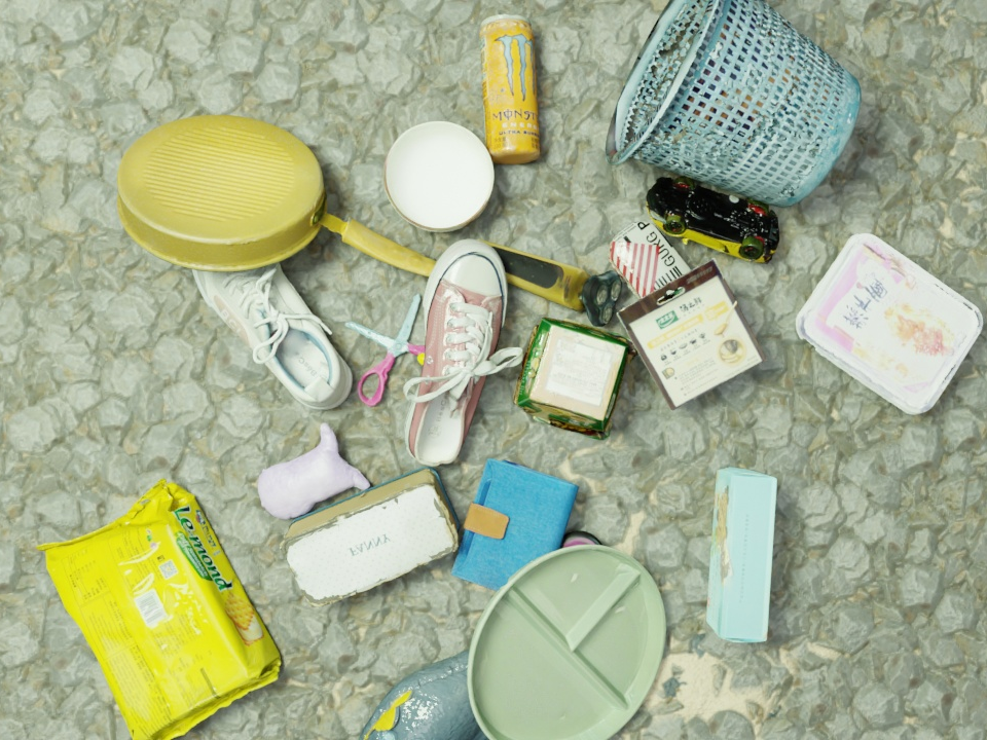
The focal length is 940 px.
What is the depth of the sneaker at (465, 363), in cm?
95.7
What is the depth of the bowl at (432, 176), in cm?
99.4
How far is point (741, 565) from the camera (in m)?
0.972
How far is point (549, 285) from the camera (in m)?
0.970
